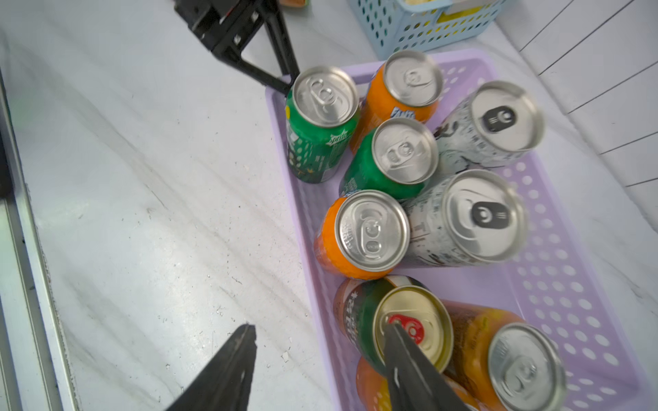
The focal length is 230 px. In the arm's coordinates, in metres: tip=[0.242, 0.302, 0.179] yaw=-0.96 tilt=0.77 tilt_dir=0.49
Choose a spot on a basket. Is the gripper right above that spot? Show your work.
Basket: at (545, 286)
Going straight down, the gripper lands at: (302, 303)
Error right in the picture ≈ 0.270 m
Error up in the picture ≈ 0.020 m
Picture right, in the arm's axes = (cos(yaw), sin(yaw)) = (cos(-0.96), sin(-0.96)) = (0.574, -0.819)
Picture up, in the arm's axes = (-sin(yaw), cos(yaw)) = (0.819, 0.574)
Move = error right × picture right + error up × picture up = 0.270 × (0.574, -0.819) + 0.020 × (0.819, 0.574) = (0.171, -0.210) m
Goal = tip + move = (0.242, 0.302) + (0.171, -0.210) = (0.413, 0.092) m
Distance to move = √(0.171² + (-0.210)²) = 0.271 m
Lined up (within 0.02 m)? 0.271 ≥ 0.02, so no
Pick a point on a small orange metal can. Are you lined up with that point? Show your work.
Small orange metal can: at (373, 393)
Going straight down, the gripper lands at: (302, 303)
Error right in the picture ≈ 0.050 m
Error up in the picture ≈ -0.051 m
Picture right, in the arm's axes = (cos(yaw), sin(yaw)) = (cos(-0.96), sin(-0.96)) = (0.574, -0.819)
Picture up, in the arm's axes = (-sin(yaw), cos(yaw)) = (0.819, 0.574)
Move = error right × picture right + error up × picture up = 0.050 × (0.574, -0.819) + (-0.051) × (0.819, 0.574) = (-0.013, -0.070) m
Goal = tip + move = (0.242, 0.302) + (-0.013, -0.070) = (0.229, 0.232) m
Distance to move = √((-0.013)² + (-0.070)²) = 0.071 m
Lined up (within 0.02 m)? 0.071 ≥ 0.02, so no
